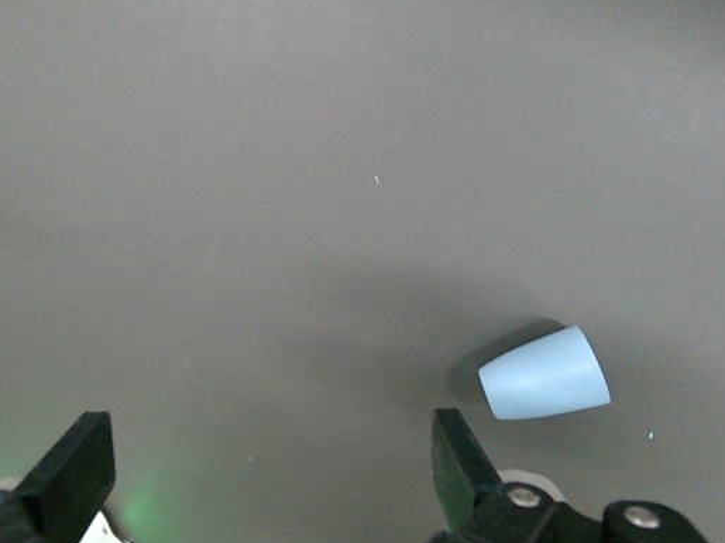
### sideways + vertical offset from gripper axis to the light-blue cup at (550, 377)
234 mm to the right; 96 mm down

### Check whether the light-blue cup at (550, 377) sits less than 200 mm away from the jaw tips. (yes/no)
No

